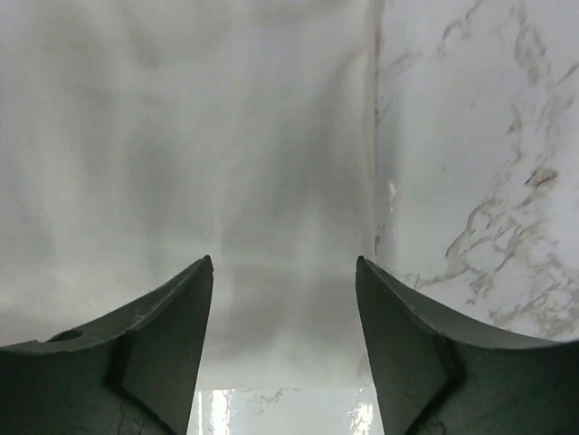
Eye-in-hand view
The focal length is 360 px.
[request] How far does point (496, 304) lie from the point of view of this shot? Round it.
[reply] 17 centimetres
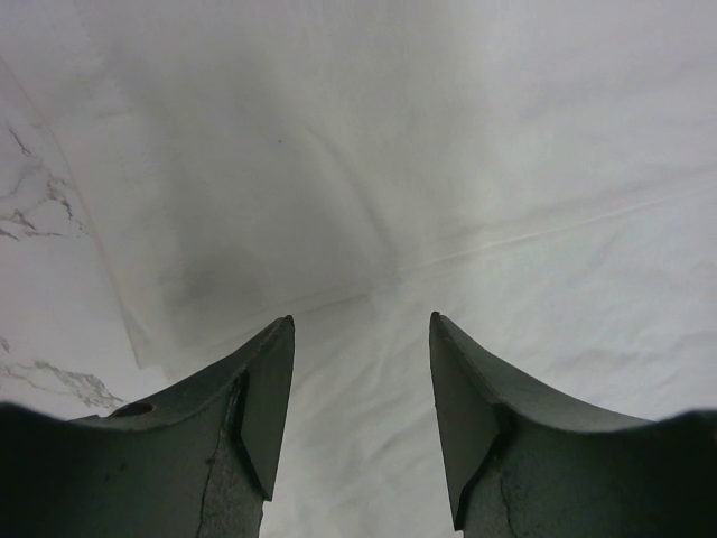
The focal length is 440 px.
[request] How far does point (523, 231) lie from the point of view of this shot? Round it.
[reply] 17 centimetres
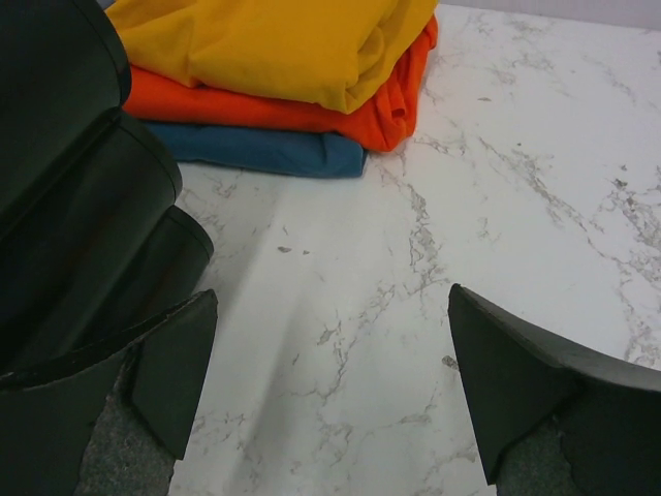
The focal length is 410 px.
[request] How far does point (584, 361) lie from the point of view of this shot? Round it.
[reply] 8 centimetres
